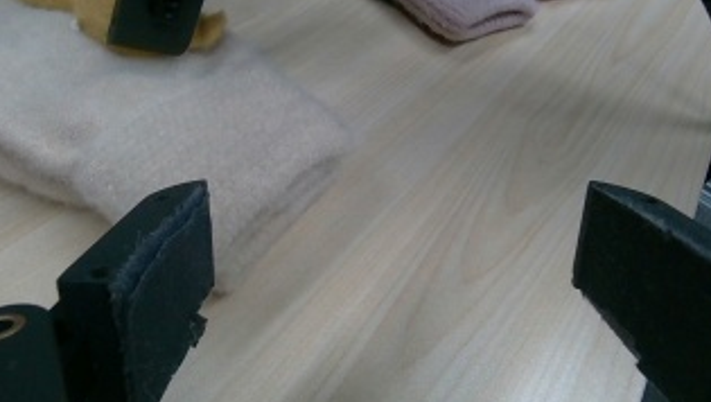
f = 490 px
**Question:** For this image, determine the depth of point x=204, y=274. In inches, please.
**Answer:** 3.5

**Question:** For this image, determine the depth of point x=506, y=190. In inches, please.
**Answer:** 8.2

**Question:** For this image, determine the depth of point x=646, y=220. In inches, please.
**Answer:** 3.1

